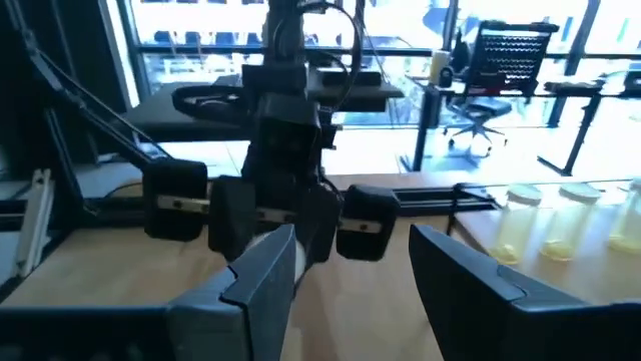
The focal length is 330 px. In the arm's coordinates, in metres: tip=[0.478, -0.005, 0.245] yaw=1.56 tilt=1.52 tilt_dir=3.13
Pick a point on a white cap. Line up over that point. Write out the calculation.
White cap: pixel (579, 192)
Where the gripper would land: below the picture
Error right in the picture ≈ 0.181 m
Error up in the picture ≈ 0.125 m
Picture right, in the arm's axes = (cos(yaw), sin(yaw)) = (cos(1.56), sin(1.56)) = (0.011, 1.000)
Picture up, in the arm's axes = (-sin(yaw), cos(yaw)) = (-1.000, 0.011)
Move = error right * picture right + error up * picture up = 0.181 * (0.011, 1.000) + 0.125 * (-1.000, 0.011) = (-0.123, 0.182) m
New position = tip + move = (0.478, -0.005) + (-0.123, 0.182) = (0.355, 0.177) m
Distance to move = sqrt((-0.123)^2 + 0.182^2) = 0.220 m
Lined up before moving (within 0.02 m)? 0.220 >= 0.02, so no
